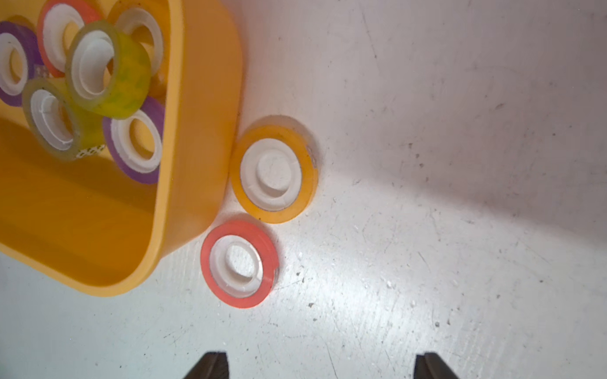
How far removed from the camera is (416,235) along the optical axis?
0.157 meters

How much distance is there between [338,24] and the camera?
0.520 feet

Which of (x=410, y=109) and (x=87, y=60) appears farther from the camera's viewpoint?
(x=87, y=60)

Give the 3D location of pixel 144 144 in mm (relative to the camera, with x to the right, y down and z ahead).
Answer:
(-108, -28, 216)

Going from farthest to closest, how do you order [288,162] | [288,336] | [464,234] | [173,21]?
[288,336] > [288,162] > [464,234] > [173,21]

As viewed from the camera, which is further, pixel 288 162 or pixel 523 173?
pixel 288 162

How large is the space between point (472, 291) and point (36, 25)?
33.6 centimetres

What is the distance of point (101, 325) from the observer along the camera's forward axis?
26.1 centimetres

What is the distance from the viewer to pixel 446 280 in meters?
0.155

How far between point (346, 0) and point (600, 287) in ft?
0.602

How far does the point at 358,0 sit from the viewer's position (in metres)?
0.153

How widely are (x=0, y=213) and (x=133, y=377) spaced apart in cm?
15.1

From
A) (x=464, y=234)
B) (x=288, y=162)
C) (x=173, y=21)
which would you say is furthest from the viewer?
(x=288, y=162)

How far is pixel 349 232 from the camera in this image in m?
0.171

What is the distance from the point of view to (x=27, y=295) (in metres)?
0.290

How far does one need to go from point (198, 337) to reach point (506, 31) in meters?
0.260

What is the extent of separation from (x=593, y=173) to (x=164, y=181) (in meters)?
0.193

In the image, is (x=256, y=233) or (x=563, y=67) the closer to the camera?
(x=563, y=67)

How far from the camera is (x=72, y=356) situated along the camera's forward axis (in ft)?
0.921

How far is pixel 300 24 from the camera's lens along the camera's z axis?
0.166m

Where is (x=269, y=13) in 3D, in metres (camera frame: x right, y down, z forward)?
(-0.018, -0.091, 0.171)

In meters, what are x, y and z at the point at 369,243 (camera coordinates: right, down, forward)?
(0.039, 0.029, 0.168)

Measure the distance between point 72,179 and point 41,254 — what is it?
0.093 meters
